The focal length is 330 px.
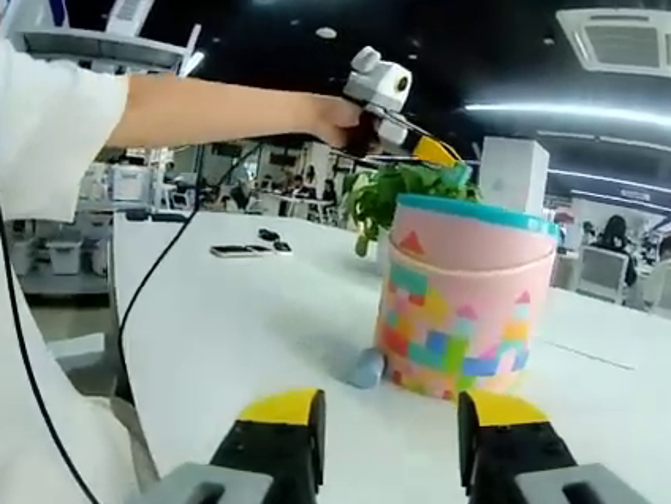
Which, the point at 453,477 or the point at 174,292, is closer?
the point at 453,477

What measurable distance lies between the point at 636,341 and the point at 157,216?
5.272ft

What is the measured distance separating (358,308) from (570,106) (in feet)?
13.220

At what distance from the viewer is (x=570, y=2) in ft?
4.607

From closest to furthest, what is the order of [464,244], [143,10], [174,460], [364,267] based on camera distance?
[174,460] < [464,244] < [364,267] < [143,10]

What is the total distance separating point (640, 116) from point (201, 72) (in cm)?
620.4

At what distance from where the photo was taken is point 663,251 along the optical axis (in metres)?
1.598

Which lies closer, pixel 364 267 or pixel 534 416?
pixel 534 416

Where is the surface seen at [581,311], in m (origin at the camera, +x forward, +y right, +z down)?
(0.698, 0.647, 0.166)

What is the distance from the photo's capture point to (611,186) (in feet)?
14.339

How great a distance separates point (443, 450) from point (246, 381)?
19.7 centimetres

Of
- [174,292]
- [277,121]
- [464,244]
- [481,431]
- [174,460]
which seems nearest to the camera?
[481,431]

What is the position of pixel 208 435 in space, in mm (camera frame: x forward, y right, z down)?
(219, -104, 142)

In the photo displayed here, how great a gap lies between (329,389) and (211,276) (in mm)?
403

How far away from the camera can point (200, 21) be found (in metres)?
2.945

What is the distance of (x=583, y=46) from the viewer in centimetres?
166.2

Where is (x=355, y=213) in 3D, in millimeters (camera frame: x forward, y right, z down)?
(830, 49, -97)

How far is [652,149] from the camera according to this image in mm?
3209

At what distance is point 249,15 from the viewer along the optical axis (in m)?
2.827

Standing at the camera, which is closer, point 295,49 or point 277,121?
point 277,121

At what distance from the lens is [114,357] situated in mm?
389

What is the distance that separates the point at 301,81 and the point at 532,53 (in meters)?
3.432

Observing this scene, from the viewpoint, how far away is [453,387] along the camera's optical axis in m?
0.306
